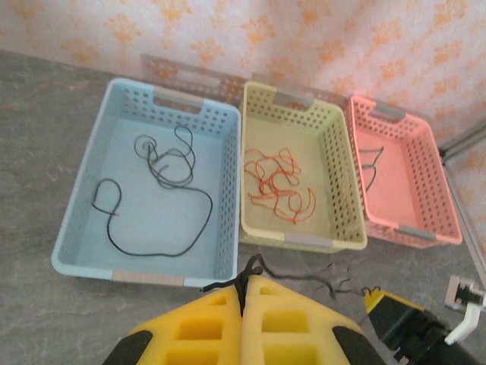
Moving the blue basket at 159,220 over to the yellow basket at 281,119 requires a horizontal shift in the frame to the right.
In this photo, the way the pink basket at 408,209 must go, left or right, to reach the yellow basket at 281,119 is left.
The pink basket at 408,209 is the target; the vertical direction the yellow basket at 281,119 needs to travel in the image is down.
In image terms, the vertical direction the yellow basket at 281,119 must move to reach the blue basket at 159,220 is down.
